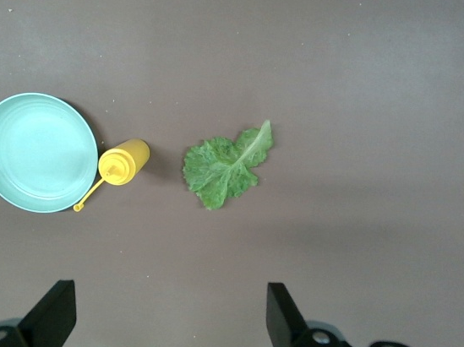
Prompt: What sign is the yellow squeeze bottle at <123, 161>'s horizontal offset from centre if rightward counts as positive, positive or negative?
Response: negative

Prompt: After turning this image a quarter turn clockwise, is the yellow squeeze bottle at <123, 161> above or below the green lettuce leaf?
Response: above

Prompt: Would the green lettuce leaf survive a crop that discards everything to the right of the gripper?
Response: no

